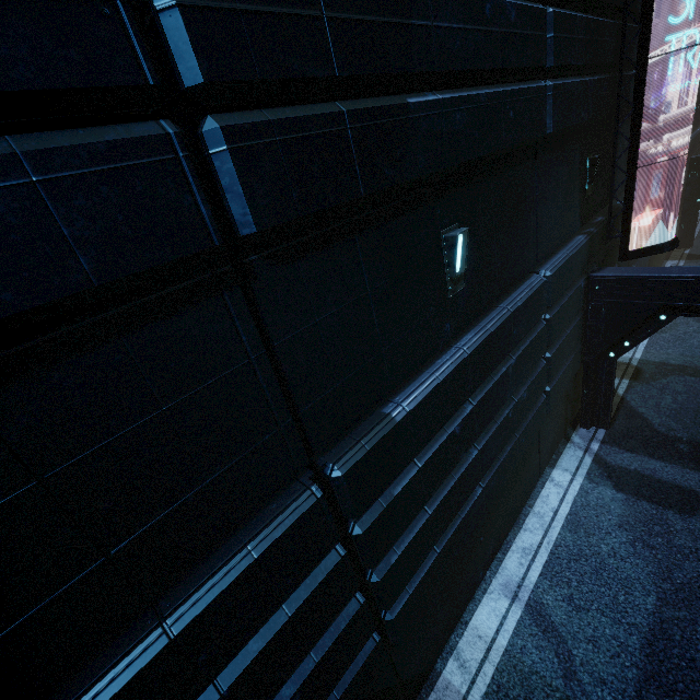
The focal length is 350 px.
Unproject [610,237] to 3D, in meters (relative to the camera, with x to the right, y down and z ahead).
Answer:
(7.00, -3.01, 9.40)

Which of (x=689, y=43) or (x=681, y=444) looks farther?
(x=689, y=43)

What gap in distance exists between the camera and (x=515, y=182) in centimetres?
575

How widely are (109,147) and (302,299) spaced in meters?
1.69

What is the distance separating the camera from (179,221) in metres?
2.21

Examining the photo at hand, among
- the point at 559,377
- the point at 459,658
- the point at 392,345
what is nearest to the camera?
the point at 392,345

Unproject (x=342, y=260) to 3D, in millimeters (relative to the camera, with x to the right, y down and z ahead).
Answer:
(-70, -884, 3471)

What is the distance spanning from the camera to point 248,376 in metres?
2.96

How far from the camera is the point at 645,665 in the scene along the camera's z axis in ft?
19.7

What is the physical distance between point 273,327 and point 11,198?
1.76m

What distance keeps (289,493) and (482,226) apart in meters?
4.54

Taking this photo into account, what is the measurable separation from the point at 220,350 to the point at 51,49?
1.85 metres

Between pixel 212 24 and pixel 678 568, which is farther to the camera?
pixel 678 568

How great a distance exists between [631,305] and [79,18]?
10.5 meters

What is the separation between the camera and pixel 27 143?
172 centimetres

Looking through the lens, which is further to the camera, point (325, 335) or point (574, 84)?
point (574, 84)

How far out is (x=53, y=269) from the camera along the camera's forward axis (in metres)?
1.83

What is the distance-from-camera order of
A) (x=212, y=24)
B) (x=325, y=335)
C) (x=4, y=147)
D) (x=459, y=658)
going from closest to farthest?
(x=4, y=147) → (x=212, y=24) → (x=325, y=335) → (x=459, y=658)

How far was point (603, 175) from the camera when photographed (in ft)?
29.8

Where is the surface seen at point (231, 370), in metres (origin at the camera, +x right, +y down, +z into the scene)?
(-0.96, 0.16, 2.84)

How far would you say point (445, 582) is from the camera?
6410 mm

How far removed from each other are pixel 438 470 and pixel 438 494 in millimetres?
514

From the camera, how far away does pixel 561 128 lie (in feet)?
20.2
